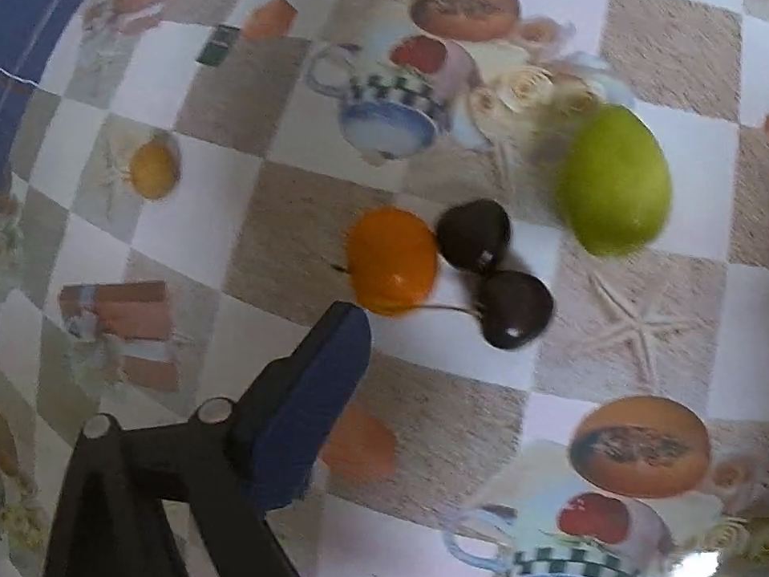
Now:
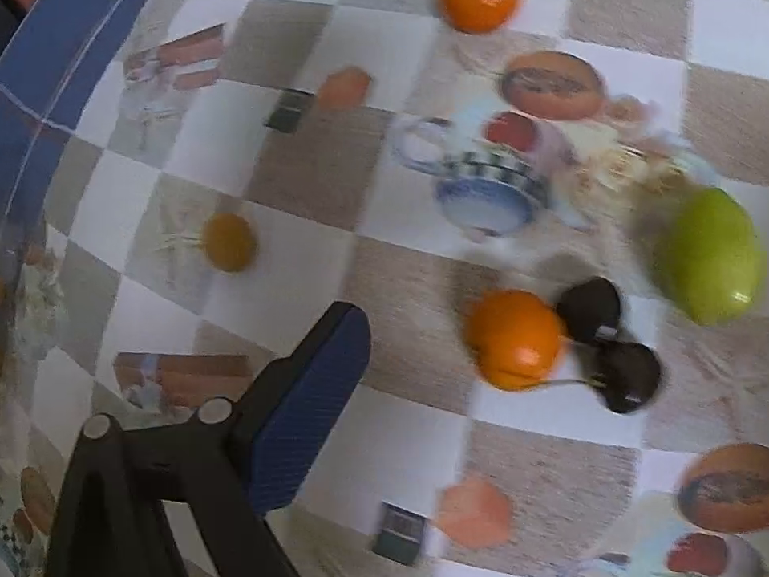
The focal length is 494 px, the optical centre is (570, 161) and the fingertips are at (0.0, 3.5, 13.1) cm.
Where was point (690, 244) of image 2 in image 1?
[586, 167]
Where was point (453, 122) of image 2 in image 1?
[363, 47]
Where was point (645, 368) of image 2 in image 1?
[531, 300]
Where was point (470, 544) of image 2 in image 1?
[353, 479]
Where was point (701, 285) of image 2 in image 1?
[595, 211]
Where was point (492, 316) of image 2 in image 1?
[368, 234]
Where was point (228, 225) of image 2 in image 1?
[154, 155]
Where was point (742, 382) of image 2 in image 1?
[649, 326]
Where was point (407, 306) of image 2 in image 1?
[303, 229]
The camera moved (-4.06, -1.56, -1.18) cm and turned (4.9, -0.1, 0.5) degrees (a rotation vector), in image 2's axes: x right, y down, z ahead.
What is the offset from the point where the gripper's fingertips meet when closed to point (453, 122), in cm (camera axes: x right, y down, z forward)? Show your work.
Match in image 1: (363, 47)
Lens distortion: too large to triangulate
Estimated depth ≈ 22.5 cm
Right of the camera = (x − centre x) × depth / focal length = (453 − 570) × 22.5 / 494 = -5.3 cm
Down from the camera = (y − centre y) × depth / focal length = (122 − 161) × 22.5 / 494 = -1.8 cm
From the fingertips = (right, down, depth) − fingertips = (-5.3, -1.8, 22.5) − (0.0, 3.5, 13.1) = (-5.3, -5.3, 9.4) cm
Between the fingers? no
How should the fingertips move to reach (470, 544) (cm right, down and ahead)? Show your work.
Match in image 1: (353, 479)
Lens distortion: too large to triangulate
Estimated depth ≈ 14.3 cm
Right of the camera ≈ -3.8 cm
Down from the camera ≈ 14.5 cm
From the fingertips = (right, down, depth) − fingertips = (-3.8, 14.5, 14.3) − (0.0, 3.5, 13.1) = (-3.8, 11.0, 1.2) cm
Between the fingers? no
